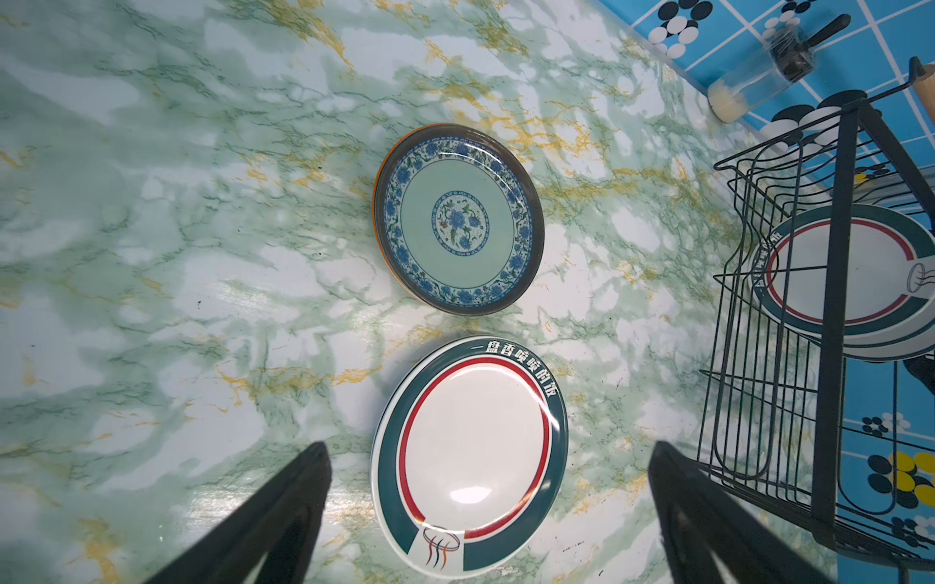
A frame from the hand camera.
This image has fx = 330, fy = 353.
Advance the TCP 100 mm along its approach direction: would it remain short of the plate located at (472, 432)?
Yes.
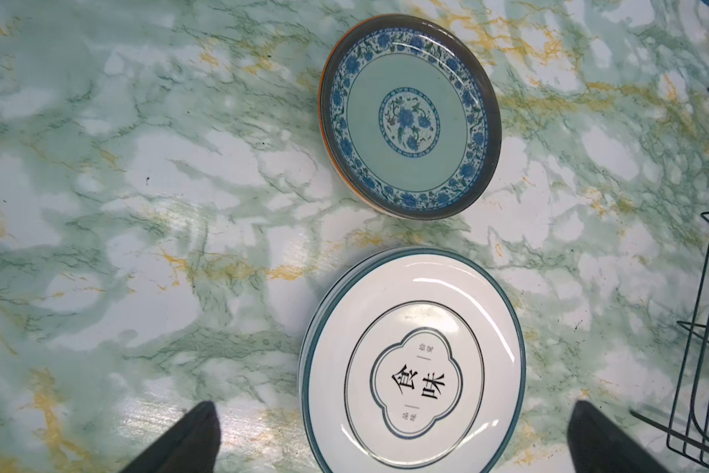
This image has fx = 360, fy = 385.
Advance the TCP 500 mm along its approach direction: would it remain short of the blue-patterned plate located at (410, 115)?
No.
